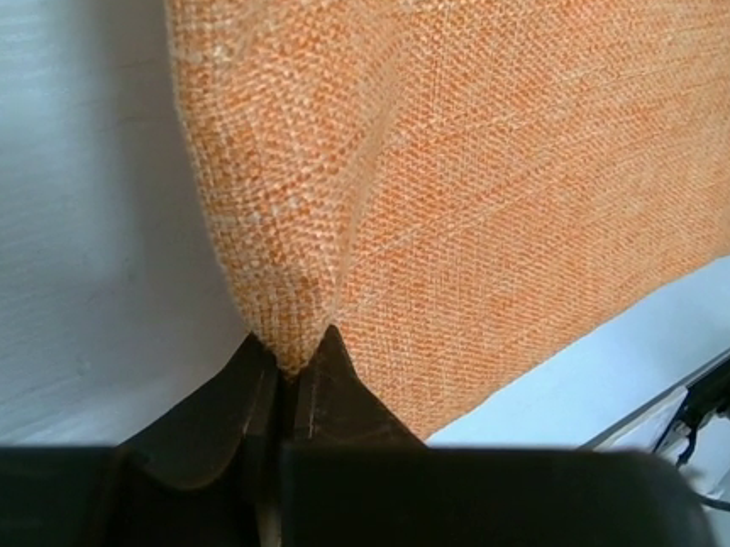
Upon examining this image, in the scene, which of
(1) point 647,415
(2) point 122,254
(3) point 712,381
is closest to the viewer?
(2) point 122,254

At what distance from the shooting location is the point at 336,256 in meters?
0.127

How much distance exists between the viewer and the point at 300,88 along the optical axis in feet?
0.370

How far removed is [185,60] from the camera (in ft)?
0.332

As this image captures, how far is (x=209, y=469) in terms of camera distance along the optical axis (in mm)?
69

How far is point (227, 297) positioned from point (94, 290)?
0.034 m

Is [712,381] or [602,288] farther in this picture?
[712,381]

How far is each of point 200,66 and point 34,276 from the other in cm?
5.5

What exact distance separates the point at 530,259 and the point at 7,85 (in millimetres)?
161

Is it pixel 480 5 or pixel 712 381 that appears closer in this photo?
pixel 480 5

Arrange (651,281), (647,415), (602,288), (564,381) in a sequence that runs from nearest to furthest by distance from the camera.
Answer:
(602,288) < (651,281) < (564,381) < (647,415)

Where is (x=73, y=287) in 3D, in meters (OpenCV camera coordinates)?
(-0.059, 0.003, 0.131)

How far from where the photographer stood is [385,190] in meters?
0.158

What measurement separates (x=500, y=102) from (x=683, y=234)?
14.8 centimetres

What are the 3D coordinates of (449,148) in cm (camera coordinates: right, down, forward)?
(2.1, -3.1, 16.8)

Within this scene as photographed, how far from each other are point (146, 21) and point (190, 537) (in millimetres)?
89

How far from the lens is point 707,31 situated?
0.217m

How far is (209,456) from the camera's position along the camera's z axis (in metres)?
0.074

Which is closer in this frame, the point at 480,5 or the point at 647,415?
the point at 480,5

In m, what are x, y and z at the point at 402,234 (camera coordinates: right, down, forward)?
(0.009, -0.010, 0.169)

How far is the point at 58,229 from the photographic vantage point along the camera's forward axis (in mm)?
121

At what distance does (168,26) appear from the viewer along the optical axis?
101 mm

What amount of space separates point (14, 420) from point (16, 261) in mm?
43
